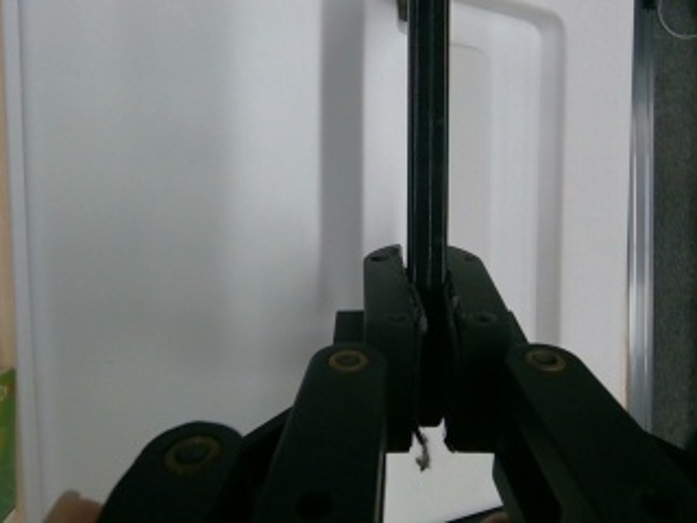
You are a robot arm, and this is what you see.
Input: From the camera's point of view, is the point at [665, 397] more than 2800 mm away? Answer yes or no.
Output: no
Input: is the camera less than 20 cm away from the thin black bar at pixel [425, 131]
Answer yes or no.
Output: yes
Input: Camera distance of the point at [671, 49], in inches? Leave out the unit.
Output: 43.8
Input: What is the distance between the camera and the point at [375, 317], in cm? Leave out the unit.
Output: 8.2
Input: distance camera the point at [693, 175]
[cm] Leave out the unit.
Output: 114.9
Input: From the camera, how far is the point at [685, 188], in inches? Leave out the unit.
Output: 45.1
